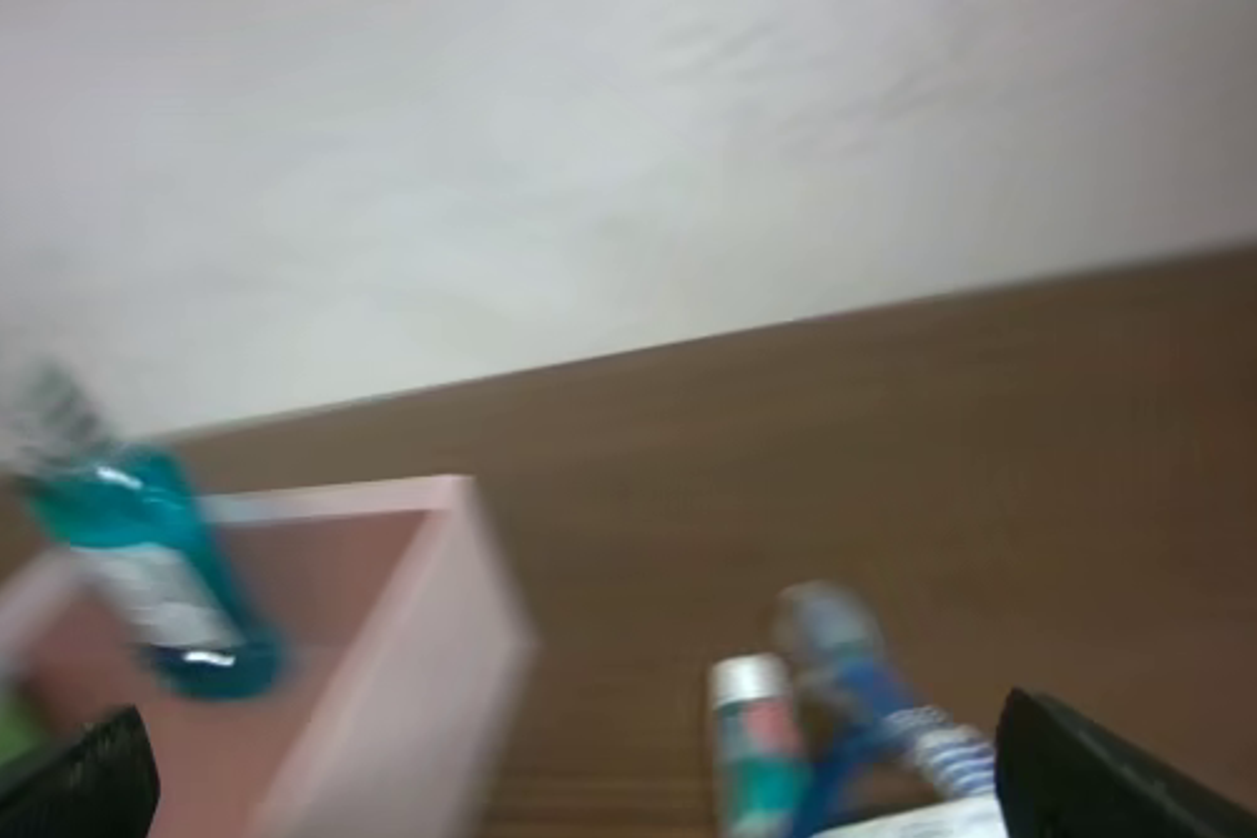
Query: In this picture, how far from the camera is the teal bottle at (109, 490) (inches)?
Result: 12.7 inches
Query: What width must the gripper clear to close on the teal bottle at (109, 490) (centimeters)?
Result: 5.6 centimeters
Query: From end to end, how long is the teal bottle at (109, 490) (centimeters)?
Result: 17.2 centimeters
